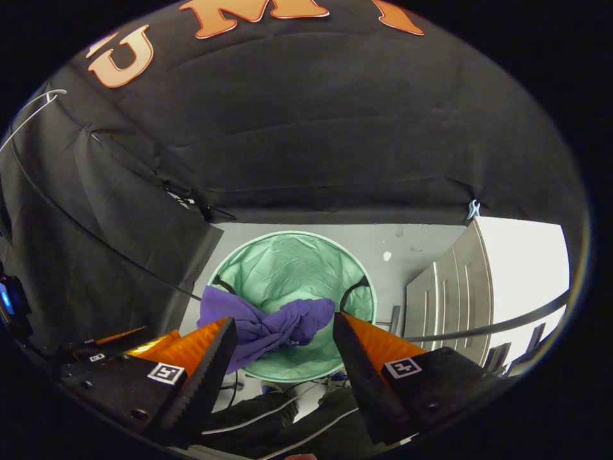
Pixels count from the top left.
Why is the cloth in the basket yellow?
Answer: It's purple, not yellow.
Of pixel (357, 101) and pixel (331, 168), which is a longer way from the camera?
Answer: Pixel (331, 168)
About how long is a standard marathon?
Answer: About 42 kilometres.
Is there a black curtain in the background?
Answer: Yes, there is.
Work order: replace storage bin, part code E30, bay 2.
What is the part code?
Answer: The part code is E30.
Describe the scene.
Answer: A wide-angle view looks down past two gripper fingers with orange parts toward a round green fabric basket holding a purple cloth. Black fabric hangs behind it, with orange letters near the top. A white and grey cabinet-like unit stands on the right.
